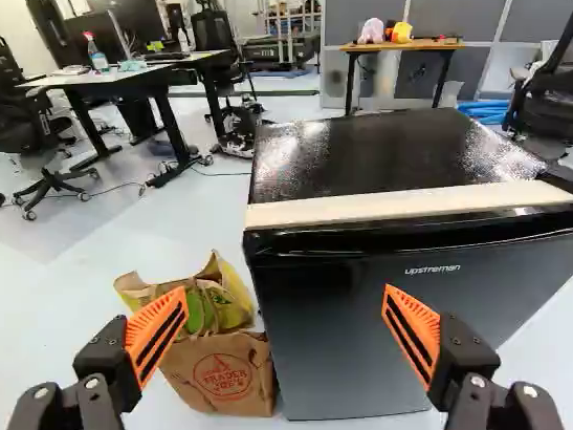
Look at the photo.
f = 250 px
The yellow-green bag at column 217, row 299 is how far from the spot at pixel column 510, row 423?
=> Just about 950 millimeters.
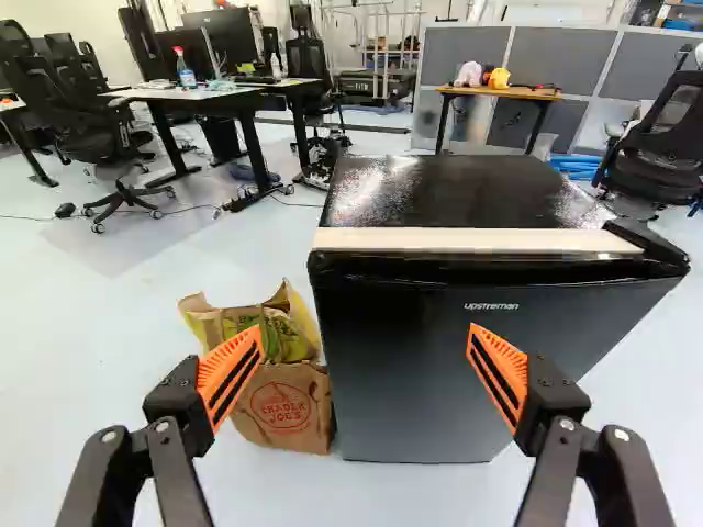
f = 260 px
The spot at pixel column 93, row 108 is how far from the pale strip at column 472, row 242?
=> Just about 2410 millimeters.
